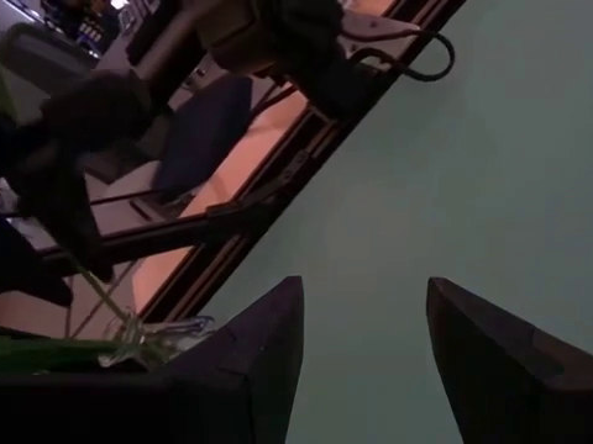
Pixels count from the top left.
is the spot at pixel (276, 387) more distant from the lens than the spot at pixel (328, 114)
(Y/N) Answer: N
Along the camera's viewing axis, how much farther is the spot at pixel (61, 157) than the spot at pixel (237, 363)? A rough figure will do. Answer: 6 inches
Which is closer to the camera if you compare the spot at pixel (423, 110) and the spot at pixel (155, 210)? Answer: the spot at pixel (423, 110)
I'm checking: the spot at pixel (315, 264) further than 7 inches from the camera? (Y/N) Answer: Y
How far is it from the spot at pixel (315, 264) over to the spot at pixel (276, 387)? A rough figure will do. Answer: 10 inches
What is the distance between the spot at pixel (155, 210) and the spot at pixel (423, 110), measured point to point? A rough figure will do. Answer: 47 inches
